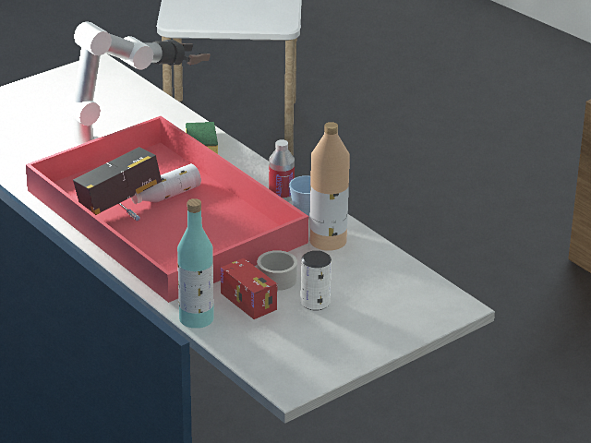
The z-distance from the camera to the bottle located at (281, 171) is 4.4 metres.
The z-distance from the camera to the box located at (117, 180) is 4.3 metres.
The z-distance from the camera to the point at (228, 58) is 6.4 metres.
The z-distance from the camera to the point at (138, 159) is 4.3 metres.
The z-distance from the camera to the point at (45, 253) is 3.8 metres.
